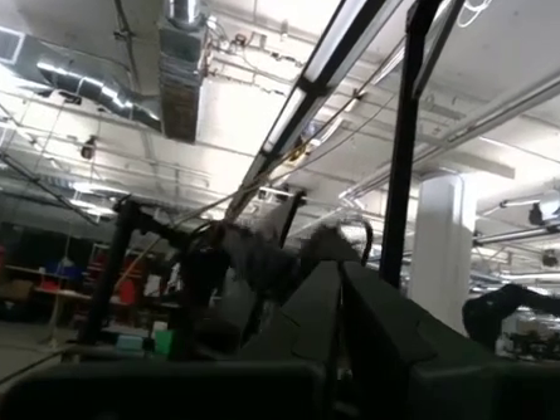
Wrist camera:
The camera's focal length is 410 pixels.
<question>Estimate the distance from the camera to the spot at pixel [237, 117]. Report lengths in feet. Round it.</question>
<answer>The range from the camera to the spot at pixel [237, 117] is 11 ft.</answer>
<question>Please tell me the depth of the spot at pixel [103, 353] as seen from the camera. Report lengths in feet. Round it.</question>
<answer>The range from the camera to the spot at pixel [103, 353] is 4 ft.</answer>
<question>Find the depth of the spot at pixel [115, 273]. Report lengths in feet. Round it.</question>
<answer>From the look of it, the spot at pixel [115, 273] is 4 ft from the camera.</answer>
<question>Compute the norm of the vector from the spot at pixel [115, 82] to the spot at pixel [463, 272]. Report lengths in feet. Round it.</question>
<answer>Between the spot at pixel [115, 82] and the spot at pixel [463, 272], the distance is 10 ft.</answer>
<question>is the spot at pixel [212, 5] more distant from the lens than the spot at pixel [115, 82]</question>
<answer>No</answer>
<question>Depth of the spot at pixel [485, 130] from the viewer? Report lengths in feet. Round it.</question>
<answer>From the lens, the spot at pixel [485, 130] is about 9 ft away.</answer>
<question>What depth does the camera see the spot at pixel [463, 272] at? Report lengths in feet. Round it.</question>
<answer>The spot at pixel [463, 272] is at a depth of 11 ft.</answer>
